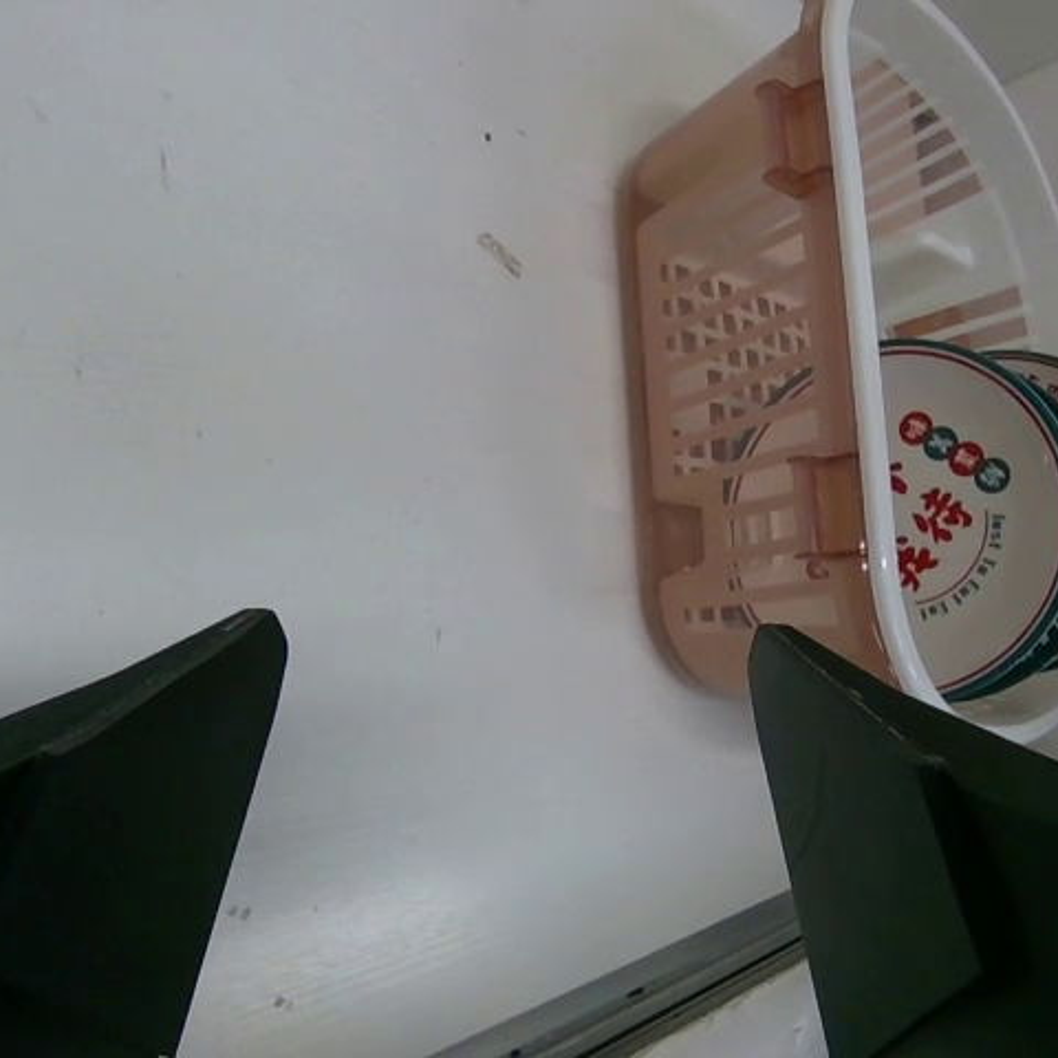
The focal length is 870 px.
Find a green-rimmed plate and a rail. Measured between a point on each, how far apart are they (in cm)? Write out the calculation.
Green-rimmed plate: pixel (970, 519), depth: about 44.9 cm
Rail: pixel (657, 992), depth: about 47.4 cm
Offset in the image plane: about 30.6 cm
Depth offset = 47.4 - 44.9 = 2.5 cm
Straight-line distance = sqrt(offset in the image plane^2 + depth offset^2) = sqrt(30.6^2 + 2.5^2) = 30.7 cm
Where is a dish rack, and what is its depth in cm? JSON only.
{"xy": [724, 375], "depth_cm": 45.1}
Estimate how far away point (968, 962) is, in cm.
7.2
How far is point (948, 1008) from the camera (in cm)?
7.7
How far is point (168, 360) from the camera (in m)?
0.334
